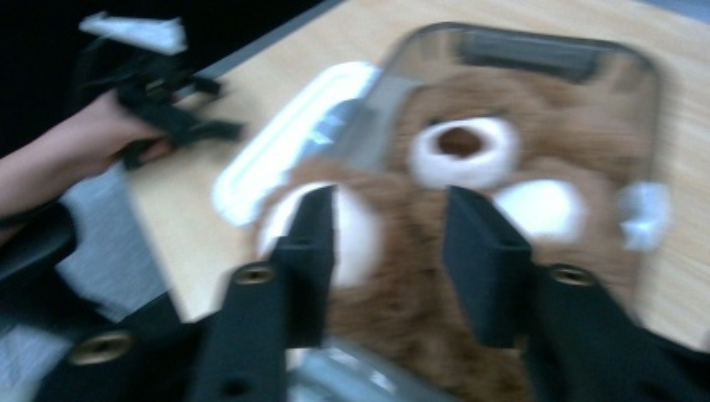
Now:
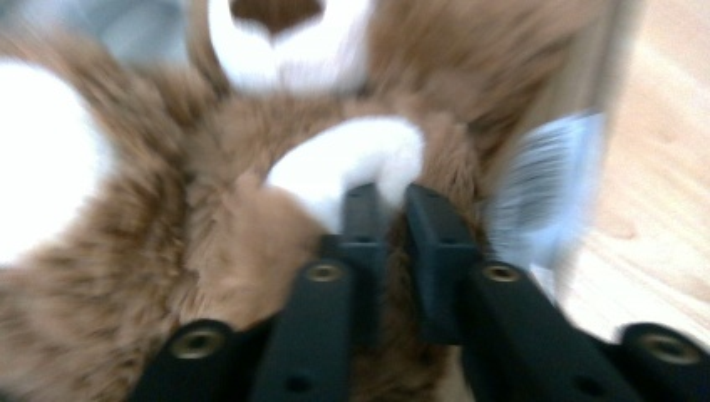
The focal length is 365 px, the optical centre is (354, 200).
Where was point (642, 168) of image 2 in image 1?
out of view
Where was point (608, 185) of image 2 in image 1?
[697, 229]
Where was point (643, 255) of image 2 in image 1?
out of view
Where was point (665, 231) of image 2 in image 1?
out of view
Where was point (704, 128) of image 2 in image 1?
out of view
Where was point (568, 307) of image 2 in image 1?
[676, 315]
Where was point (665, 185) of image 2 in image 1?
out of view
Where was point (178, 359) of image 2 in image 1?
on the gripper
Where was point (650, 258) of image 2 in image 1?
out of view
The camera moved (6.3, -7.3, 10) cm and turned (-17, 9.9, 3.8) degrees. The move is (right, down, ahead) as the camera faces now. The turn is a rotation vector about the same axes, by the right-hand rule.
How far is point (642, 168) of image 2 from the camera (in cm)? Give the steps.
Same point in image 1: out of view, so can't triangulate
Estimated depth ≈ 21.3 cm
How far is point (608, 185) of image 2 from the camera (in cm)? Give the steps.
Same point in image 1: (697, 229)
Lens distortion: small
With the camera's turn undone = (697, 229) rotated by (17, -9.9, -3.8) degrees = (599, 104)
Parallax in y = 104 − 185 = -81 px
Pixels from centre = 104 − 200 = -96 px
Depth = (focal length × move down − pixels from centre × move ahead) ÷ parallax = (365 × (-7.3) − (-96) × 10) ÷ (-81) = (-2664.5 − (-960)) ÷ (-81) = -1704.5 ÷ (-81) = 21.0 cm
